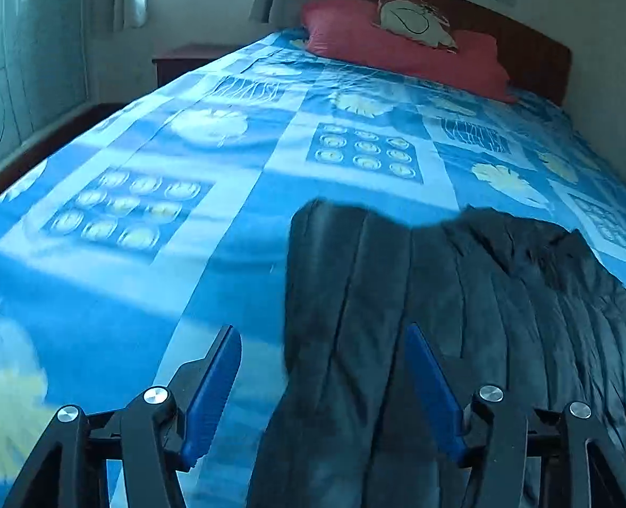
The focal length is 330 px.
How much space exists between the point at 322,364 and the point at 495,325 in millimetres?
120

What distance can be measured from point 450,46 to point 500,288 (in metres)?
1.188

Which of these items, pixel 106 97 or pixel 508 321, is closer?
pixel 508 321

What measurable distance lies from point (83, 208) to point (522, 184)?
2.086ft

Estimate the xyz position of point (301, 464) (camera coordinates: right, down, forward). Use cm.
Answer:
(-0.6, 9.6, 12.6)

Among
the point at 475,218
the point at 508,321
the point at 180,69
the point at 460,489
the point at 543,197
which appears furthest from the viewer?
the point at 180,69

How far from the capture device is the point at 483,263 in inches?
9.61

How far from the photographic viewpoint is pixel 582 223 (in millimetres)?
412

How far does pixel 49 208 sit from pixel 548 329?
1.600ft

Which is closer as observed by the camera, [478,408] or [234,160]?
[478,408]

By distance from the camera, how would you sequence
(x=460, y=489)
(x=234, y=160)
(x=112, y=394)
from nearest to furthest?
1. (x=460, y=489)
2. (x=112, y=394)
3. (x=234, y=160)

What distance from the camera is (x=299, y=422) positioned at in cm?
13.9

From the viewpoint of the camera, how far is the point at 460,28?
3.697ft

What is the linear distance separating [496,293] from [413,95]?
0.708 metres

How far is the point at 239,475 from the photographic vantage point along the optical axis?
146 mm

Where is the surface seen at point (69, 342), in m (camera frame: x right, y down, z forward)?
(-0.173, 0.064, 0.178)

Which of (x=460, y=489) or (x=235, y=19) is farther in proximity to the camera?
(x=235, y=19)

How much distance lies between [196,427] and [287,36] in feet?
4.676

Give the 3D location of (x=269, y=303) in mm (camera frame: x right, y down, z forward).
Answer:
(-32, 36, 237)

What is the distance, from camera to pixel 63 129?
150.8 cm

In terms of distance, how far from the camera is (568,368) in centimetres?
16.8

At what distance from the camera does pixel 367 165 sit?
42.2 cm

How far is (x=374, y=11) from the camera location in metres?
0.997
